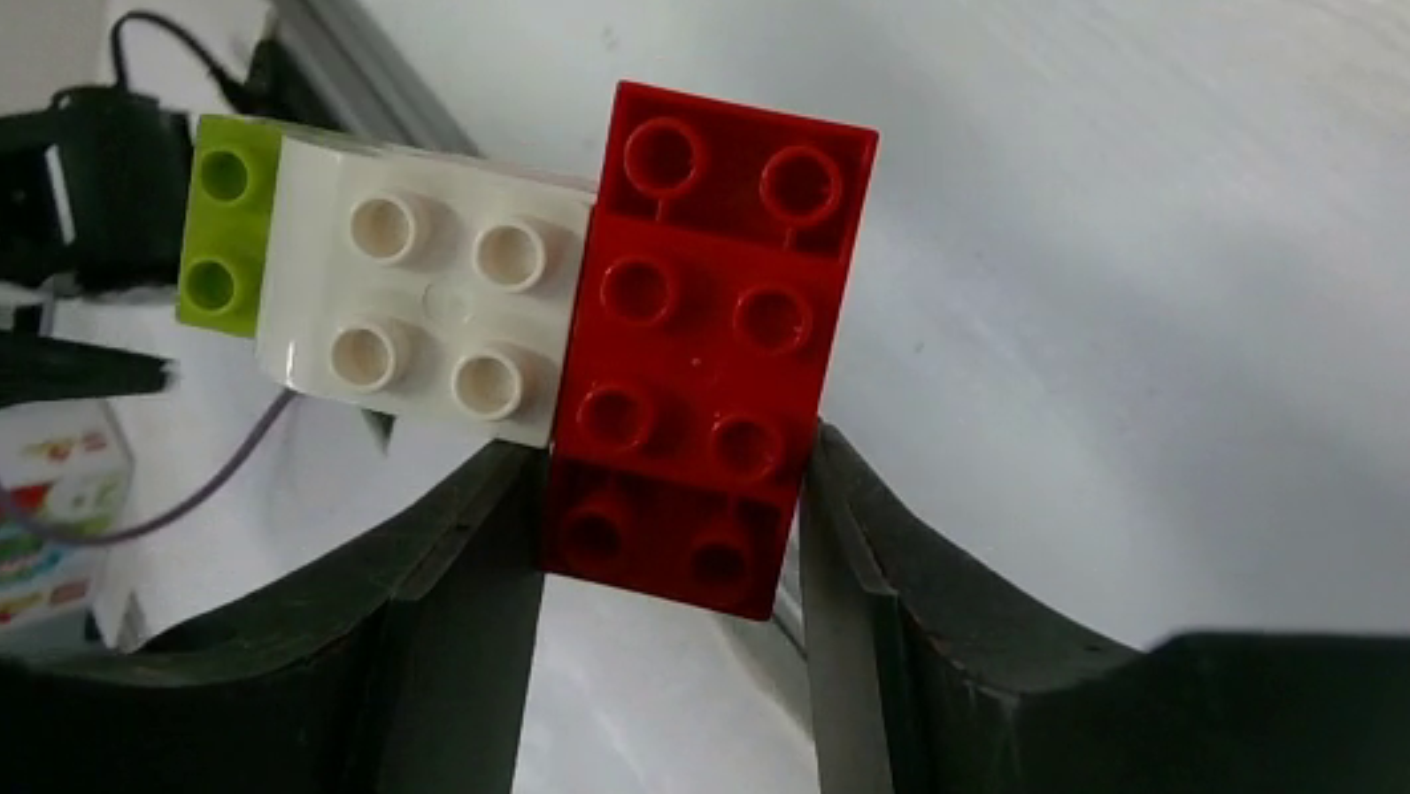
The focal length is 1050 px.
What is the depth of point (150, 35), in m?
0.664
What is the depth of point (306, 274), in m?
0.131
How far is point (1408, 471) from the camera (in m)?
0.231
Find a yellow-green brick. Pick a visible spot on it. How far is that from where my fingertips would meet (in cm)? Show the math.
Where the fingertips would meet: pixel (673, 442), depth ≈ 14.9 cm
Yellow-green brick: pixel (232, 189), depth ≈ 14.8 cm
Ahead = object depth − fingertip depth = 14.8 − 14.9 = -0.1 cm
Right of the fingertips ≈ -6.3 cm
Down from the fingertips ≈ -3.6 cm
Straight-line distance = √(ahead² + right² + down²) = √((-0.1)² + (-6.3)² + (-3.6)²) = 7.3 cm
